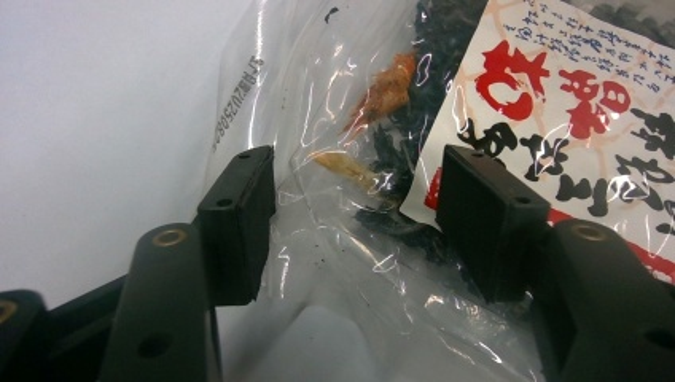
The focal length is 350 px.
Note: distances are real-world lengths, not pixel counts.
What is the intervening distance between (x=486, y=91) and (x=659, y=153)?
56 mm

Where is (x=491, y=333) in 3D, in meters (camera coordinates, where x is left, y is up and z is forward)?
(-0.041, -0.038, 0.090)

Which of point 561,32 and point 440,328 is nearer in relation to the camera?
point 440,328

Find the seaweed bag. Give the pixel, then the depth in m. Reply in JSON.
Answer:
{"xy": [382, 159], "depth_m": 0.097}

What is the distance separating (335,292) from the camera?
3.73 inches

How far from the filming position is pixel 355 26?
115mm

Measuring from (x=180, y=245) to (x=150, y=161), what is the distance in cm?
5.0

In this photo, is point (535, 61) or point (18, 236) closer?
point (18, 236)

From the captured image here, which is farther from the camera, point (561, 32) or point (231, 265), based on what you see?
point (561, 32)

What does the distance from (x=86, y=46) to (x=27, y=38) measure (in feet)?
0.055

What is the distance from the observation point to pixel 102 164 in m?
0.100

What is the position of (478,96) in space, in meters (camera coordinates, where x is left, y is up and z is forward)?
(-0.043, 0.029, 0.105)

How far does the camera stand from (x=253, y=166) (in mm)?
83

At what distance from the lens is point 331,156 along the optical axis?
0.097 meters

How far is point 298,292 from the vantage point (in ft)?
0.313

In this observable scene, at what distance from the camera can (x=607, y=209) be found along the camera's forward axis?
0.096 m

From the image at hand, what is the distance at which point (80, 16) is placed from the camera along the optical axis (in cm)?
11.5

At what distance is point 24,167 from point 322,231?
0.086 metres
